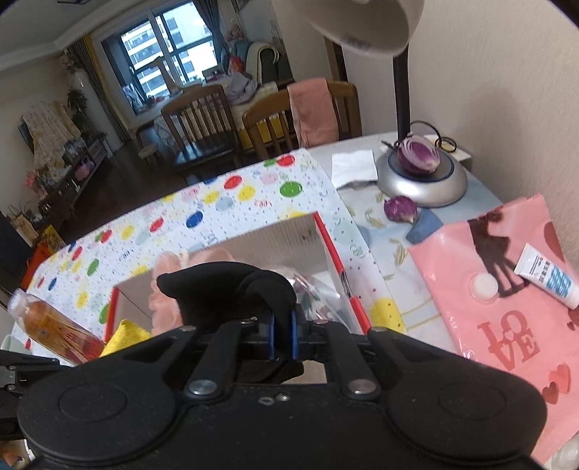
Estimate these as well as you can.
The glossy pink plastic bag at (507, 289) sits 25 centimeters from the camera.
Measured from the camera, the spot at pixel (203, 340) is 9 centimeters away.
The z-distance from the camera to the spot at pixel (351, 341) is 8 centimeters.
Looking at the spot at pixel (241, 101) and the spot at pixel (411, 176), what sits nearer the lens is the spot at pixel (411, 176).
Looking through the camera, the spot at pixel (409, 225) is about 38 centimeters away.
